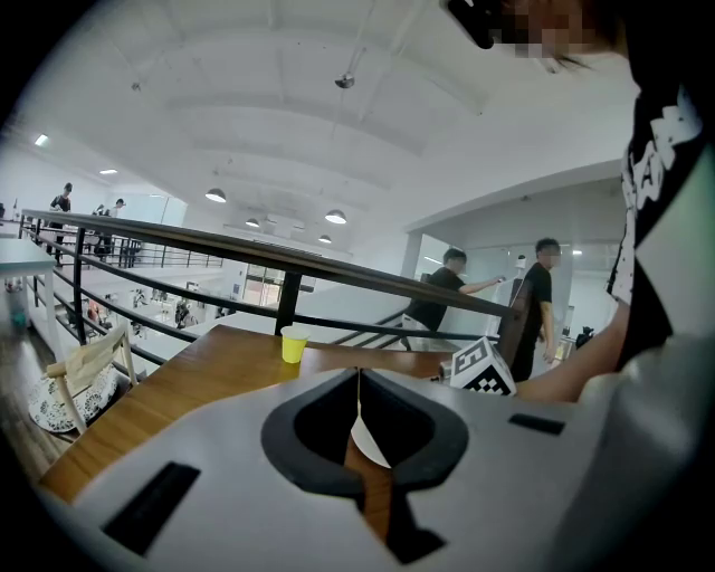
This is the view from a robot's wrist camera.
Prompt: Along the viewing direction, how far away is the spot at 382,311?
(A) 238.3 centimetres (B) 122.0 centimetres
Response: A

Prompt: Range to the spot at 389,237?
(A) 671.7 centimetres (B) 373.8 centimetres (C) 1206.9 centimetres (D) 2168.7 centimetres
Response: B

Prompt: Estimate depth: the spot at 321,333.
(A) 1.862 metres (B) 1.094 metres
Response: A

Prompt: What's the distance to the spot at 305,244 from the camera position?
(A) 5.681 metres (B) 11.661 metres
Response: A

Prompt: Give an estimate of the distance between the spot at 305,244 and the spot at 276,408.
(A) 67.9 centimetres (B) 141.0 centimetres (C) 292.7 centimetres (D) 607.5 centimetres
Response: D

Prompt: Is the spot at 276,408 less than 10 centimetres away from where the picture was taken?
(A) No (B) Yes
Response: B

